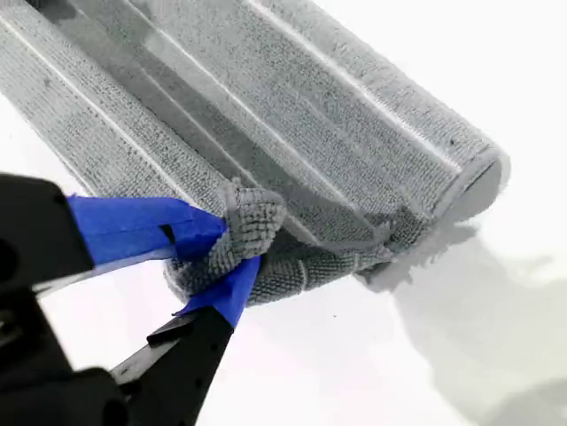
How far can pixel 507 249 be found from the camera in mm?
164

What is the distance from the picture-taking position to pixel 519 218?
0.159 metres

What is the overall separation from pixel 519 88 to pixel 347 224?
83 millimetres

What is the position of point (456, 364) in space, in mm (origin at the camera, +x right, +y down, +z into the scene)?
(78, 69, 184)

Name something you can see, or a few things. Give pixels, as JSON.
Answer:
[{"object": "folded towel", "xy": [292, 115]}]

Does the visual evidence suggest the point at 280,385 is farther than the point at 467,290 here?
Yes

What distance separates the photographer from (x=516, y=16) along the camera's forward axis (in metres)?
0.145

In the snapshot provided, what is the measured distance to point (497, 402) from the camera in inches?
6.81

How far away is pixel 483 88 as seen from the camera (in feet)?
0.514

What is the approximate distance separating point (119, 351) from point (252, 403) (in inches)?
6.39

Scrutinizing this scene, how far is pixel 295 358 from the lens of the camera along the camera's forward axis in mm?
248

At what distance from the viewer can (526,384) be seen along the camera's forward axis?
0.164 metres

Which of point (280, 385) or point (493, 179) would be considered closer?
point (493, 179)

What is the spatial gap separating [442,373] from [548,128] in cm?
11.7

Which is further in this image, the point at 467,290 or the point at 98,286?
the point at 98,286

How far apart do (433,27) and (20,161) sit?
0.464m

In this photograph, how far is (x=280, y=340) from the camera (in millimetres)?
251

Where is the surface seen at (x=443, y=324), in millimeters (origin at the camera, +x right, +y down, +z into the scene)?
(72, 52, 186)
